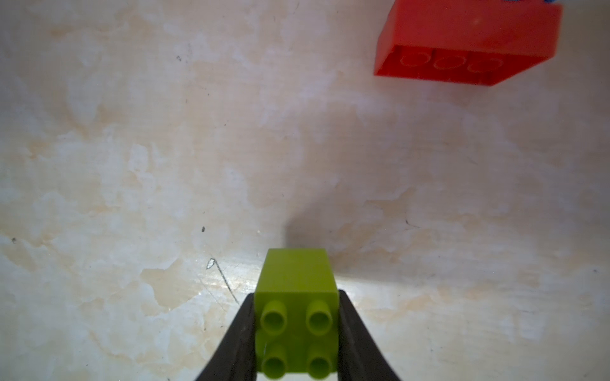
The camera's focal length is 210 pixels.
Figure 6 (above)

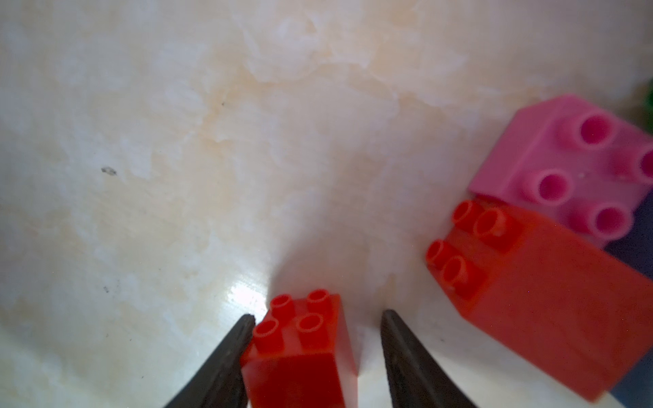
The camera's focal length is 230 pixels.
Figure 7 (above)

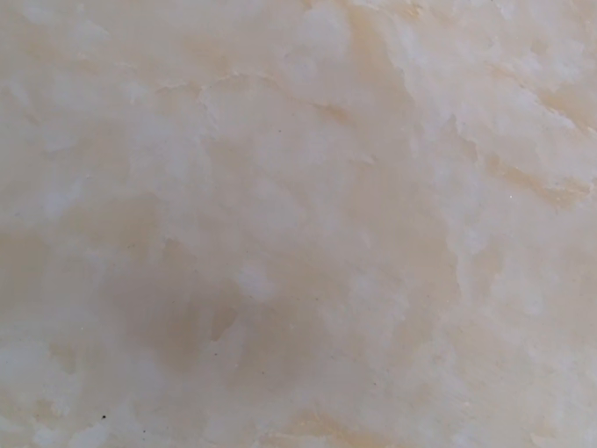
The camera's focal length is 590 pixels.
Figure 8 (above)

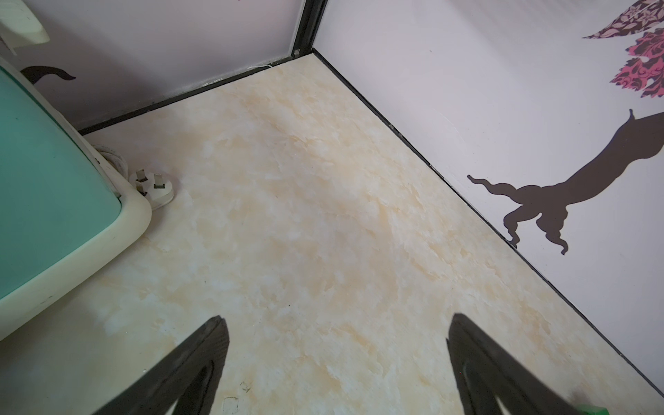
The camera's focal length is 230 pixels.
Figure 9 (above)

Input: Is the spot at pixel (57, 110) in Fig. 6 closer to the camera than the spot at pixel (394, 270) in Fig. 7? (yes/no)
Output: no
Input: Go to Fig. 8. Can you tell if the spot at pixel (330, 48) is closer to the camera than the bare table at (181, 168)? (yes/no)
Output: no
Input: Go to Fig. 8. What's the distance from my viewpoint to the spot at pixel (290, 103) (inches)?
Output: approx. 10.5 inches
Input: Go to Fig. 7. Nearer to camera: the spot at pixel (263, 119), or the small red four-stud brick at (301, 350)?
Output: the small red four-stud brick at (301, 350)
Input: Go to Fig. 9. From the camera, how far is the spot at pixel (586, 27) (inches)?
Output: approx. 12.7 inches
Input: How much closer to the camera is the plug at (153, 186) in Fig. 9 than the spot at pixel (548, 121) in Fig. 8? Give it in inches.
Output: 2.8 inches
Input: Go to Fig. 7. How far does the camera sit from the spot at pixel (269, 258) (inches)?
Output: approx. 4.1 inches
